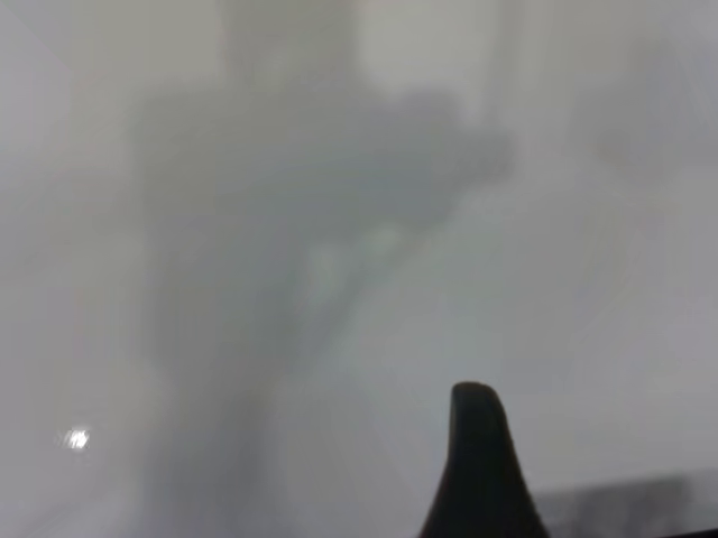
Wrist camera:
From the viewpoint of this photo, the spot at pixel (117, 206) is 0.31 metres away.
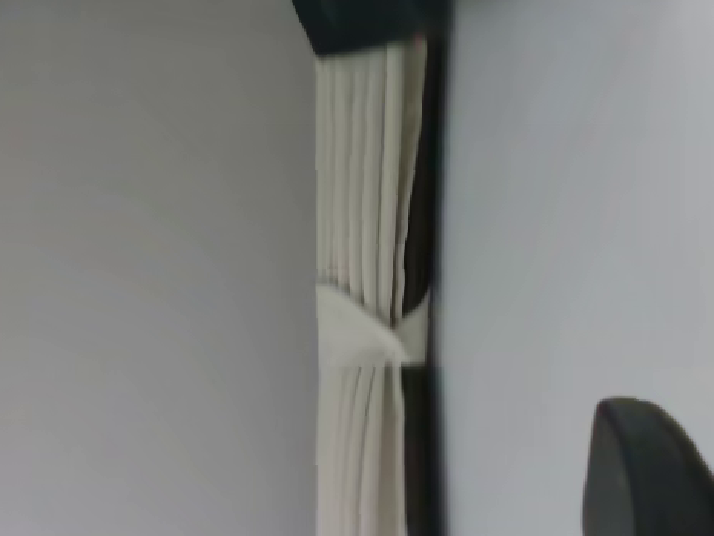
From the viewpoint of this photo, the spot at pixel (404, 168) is 1.30 metres away.
